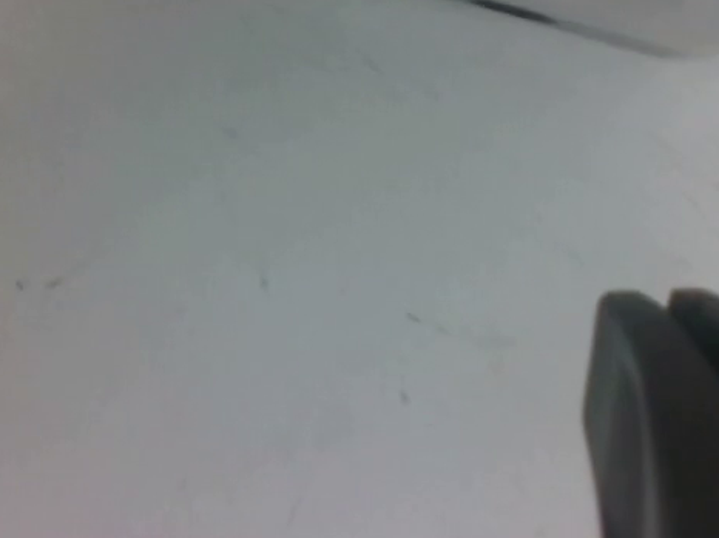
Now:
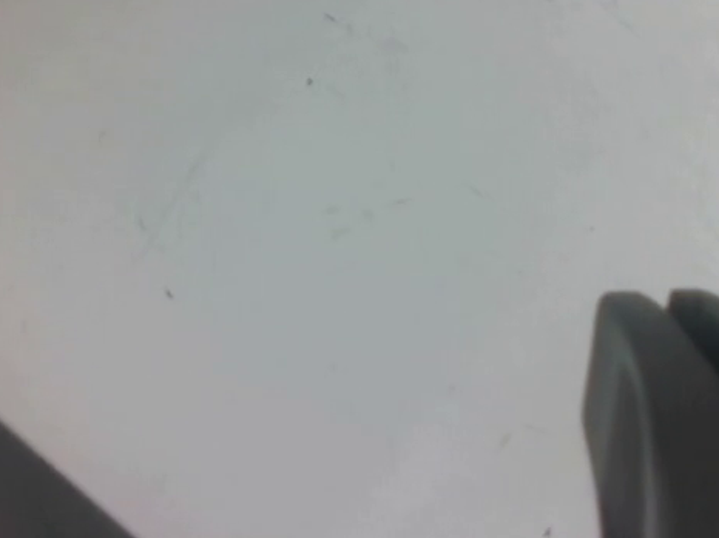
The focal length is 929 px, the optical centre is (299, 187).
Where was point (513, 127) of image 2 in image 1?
hidden
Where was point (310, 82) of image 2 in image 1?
[394, 378]
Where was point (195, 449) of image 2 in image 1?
out of view
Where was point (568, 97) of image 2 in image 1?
hidden
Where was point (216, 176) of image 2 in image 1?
[304, 496]
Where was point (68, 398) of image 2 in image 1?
out of view
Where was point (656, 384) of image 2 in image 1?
on the gripper
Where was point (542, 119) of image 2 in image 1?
hidden
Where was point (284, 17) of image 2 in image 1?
[351, 307]
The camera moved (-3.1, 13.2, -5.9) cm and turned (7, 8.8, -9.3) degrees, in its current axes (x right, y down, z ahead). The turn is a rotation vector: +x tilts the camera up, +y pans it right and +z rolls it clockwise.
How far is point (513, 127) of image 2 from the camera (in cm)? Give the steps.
Match in image 1: hidden, so can't triangulate
Estimated depth ≈ 34.0 cm
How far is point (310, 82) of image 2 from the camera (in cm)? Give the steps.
Match in image 1: (394, 378)
Lens distortion: small
With the camera's turn undone = (394, 378) rotated by (-7, -8.8, 9.3) degrees = (210, 501)
Disparity in y = 501 - 82 = 419 px
Pixels from centre = 501 - 187 = 314 px
Depth = (focal length * move down - pixels from centre * move ahead) / disparity = (929 * 13.2 - 314 * (-5.9)) / 419 = (12262.8 - (-1852.6)) / 419 = 14115.4 / 419 = 33.7 cm
